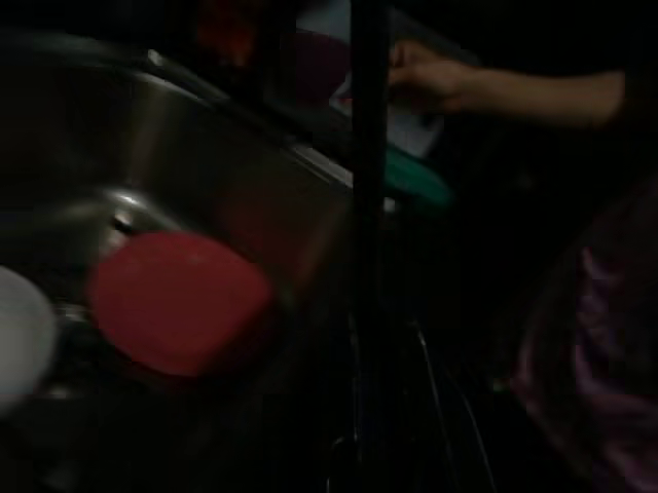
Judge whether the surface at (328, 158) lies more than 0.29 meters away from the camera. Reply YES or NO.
YES

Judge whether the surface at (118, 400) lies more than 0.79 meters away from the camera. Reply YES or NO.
NO

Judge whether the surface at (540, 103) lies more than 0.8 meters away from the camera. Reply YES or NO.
NO

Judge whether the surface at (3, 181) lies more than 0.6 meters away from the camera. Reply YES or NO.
NO

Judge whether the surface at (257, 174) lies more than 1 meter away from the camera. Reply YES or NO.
NO

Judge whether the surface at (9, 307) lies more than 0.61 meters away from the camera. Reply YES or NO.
NO

